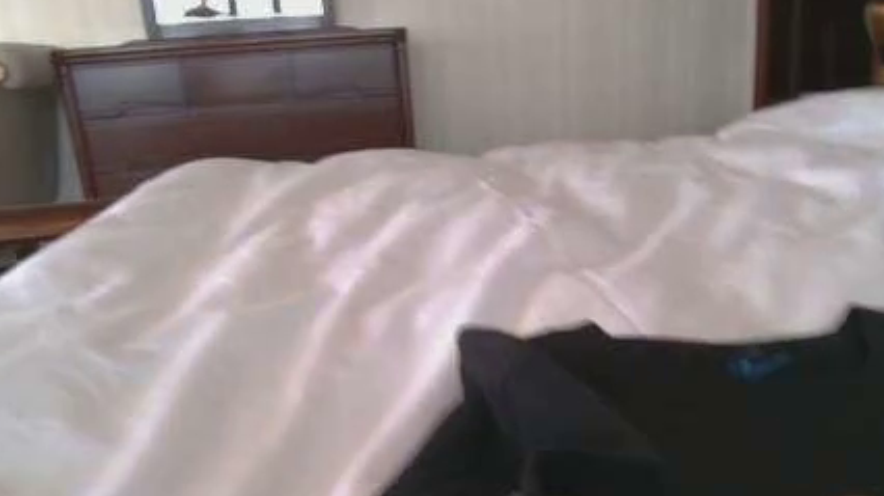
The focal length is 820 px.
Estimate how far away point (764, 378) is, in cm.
42.3
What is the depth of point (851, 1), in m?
3.360
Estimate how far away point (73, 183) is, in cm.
307.6
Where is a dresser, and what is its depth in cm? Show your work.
Position in the image: (304, 94)
Edge pixels: (71, 125), (410, 92)
Apparent size = sqrt((410 - 71)^2 + (125 - 92)^2) = 341 px
Physical size: about 114.0 cm
Depth = focal length * physical size / apparent size = 820 * 114.0 / 341 = 274.1 cm
